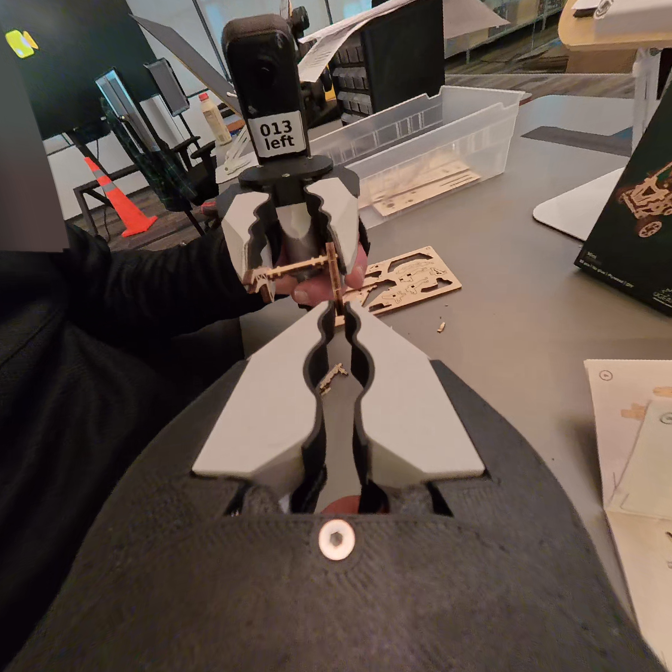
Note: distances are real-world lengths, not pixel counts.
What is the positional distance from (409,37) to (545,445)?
0.716m

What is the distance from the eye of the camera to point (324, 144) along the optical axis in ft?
1.804

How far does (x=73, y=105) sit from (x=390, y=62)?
344.3 centimetres

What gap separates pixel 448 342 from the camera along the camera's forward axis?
282 millimetres

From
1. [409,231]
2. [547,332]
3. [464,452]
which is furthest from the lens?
[409,231]

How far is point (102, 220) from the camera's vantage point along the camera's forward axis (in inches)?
147.13

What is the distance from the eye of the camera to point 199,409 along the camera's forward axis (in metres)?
0.079

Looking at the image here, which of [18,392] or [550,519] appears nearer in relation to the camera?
[550,519]

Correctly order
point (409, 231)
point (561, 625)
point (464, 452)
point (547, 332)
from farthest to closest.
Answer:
point (409, 231) → point (547, 332) → point (464, 452) → point (561, 625)

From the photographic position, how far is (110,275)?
0.345m

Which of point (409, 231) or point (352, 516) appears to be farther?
point (409, 231)

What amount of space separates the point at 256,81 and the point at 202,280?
0.186m

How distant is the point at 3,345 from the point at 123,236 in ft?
12.268

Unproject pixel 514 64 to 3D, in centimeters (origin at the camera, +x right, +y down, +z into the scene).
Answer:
(211.0, -319.8, 344.7)

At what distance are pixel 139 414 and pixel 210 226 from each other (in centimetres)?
253.0

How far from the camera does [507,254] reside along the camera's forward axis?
0.339 metres

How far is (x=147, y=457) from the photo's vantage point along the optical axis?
6.7cm

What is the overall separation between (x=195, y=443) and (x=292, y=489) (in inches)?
0.99

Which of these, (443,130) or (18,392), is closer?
(18,392)

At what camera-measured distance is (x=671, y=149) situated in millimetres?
205

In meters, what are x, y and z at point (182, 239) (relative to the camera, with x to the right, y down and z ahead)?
(-1.342, -0.858, 2.660)

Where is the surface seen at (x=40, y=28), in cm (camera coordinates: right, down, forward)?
(-226.6, -237.0, 231.8)

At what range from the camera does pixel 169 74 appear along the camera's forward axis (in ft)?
7.497
